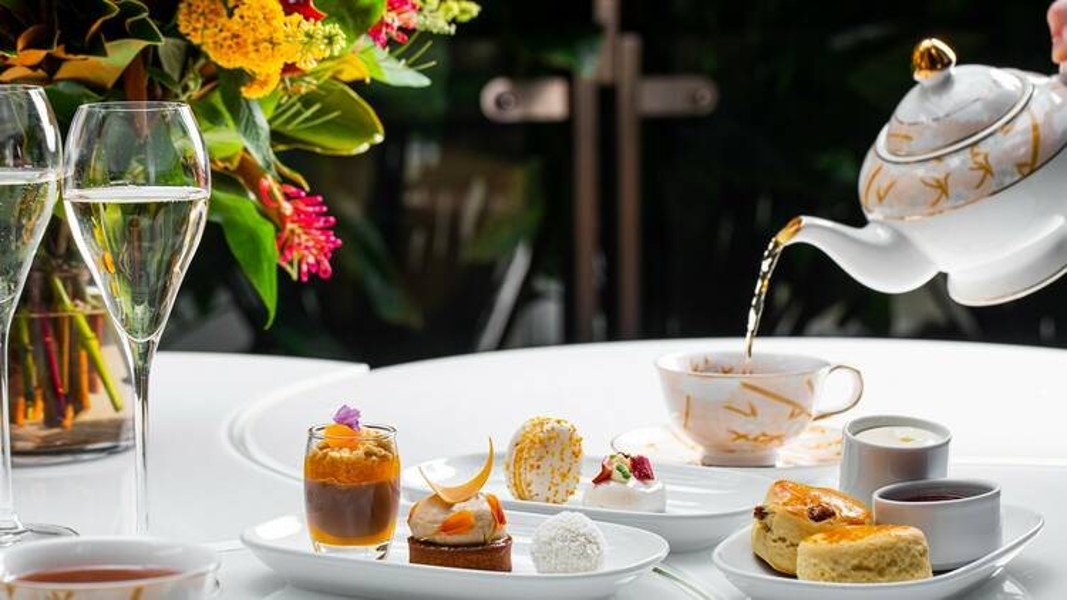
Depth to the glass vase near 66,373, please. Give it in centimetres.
Approximately 150.1 cm.

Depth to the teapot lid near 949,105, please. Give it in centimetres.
Approximately 144.4 cm.

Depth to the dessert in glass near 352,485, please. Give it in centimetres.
Approximately 123.8 cm.

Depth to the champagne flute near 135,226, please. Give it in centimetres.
Approximately 124.7 cm.

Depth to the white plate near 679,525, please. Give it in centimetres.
Approximately 127.2 cm.

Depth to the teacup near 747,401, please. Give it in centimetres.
Approximately 148.4 cm.

